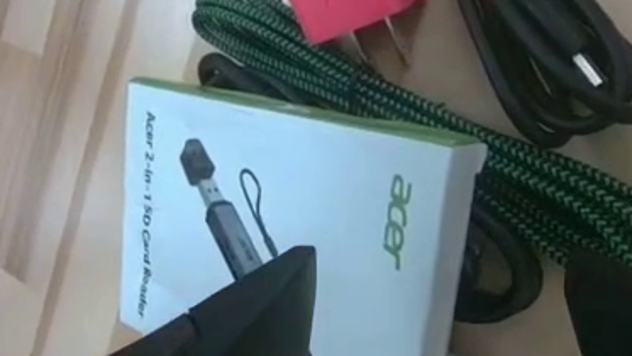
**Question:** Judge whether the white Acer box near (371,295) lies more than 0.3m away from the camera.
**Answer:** no

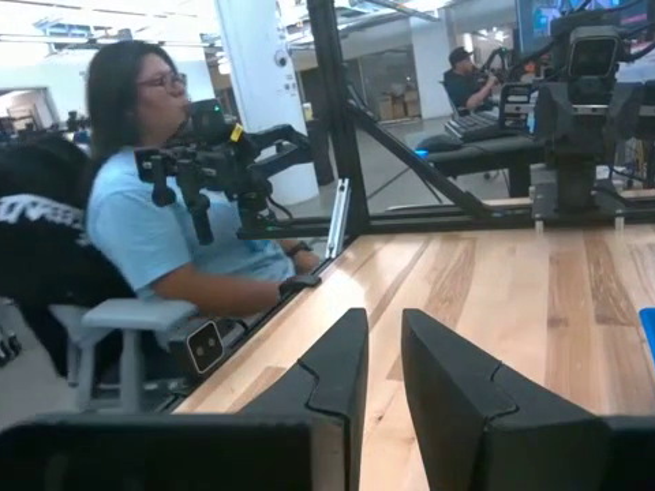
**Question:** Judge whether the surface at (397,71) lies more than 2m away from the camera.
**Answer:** yes

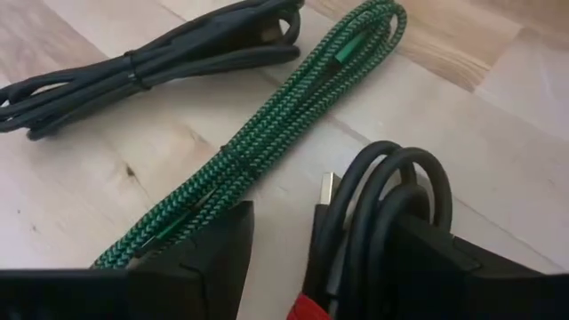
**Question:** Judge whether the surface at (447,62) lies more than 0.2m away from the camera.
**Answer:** no

